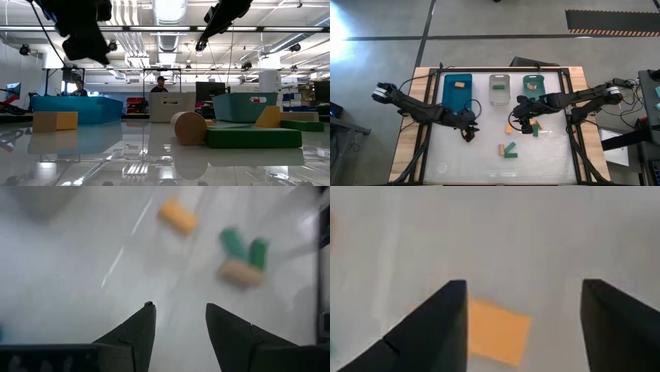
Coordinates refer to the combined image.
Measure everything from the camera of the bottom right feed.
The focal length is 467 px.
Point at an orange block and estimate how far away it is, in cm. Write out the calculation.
Pixel: (497, 331)
Edge pixels: (487, 358), (502, 306)
Size in pixels = sqrt((502 - 487)^2 + (358 - 306)^2) = 54 px
Real size ≈ 3.1 cm
Distance = focal length * real size / size in pixels = 467 * 3.1 / 54 = 26.8 cm
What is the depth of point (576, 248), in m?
0.30
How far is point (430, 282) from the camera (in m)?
0.28
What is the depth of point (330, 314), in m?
0.28
